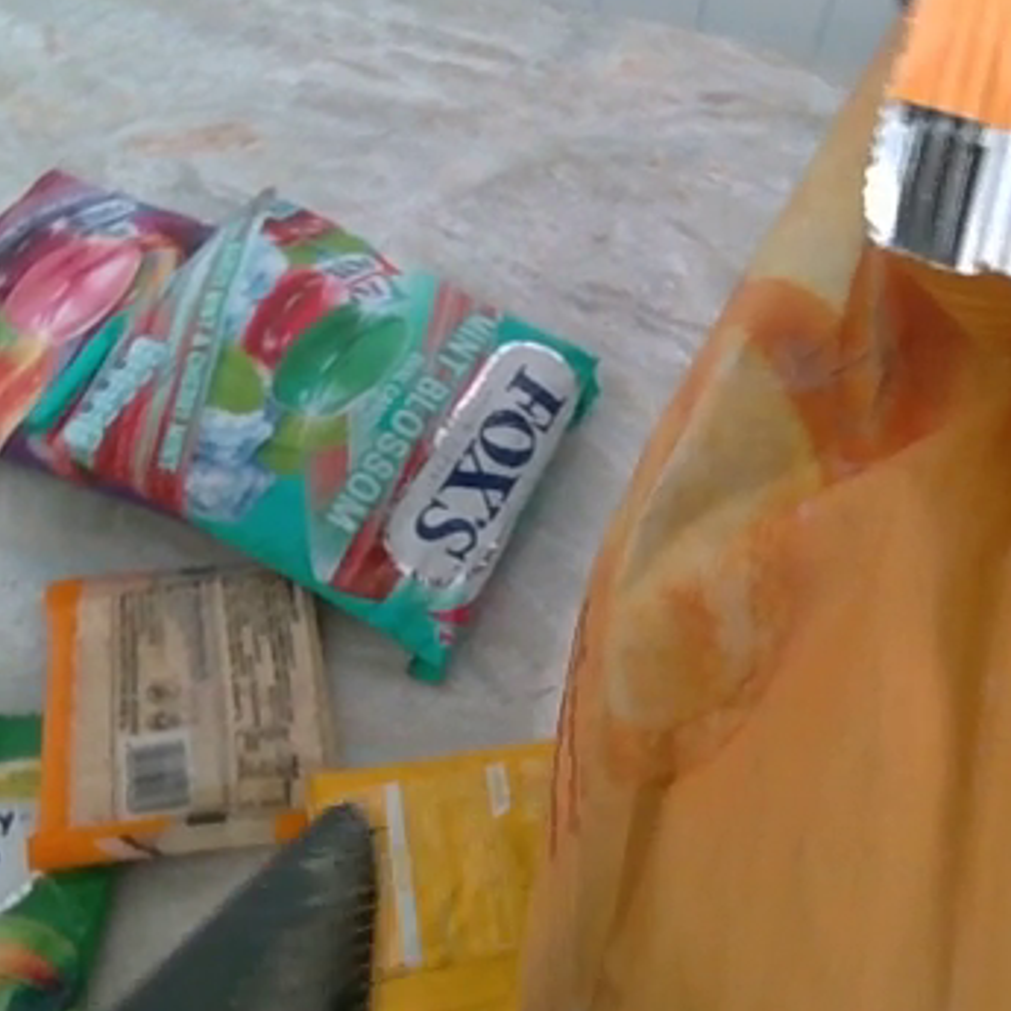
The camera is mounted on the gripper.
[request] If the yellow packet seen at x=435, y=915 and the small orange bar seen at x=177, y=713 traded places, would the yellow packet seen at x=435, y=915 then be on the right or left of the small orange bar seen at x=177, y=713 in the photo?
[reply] left
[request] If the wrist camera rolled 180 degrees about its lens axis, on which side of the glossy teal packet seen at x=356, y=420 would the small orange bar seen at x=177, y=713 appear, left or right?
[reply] right
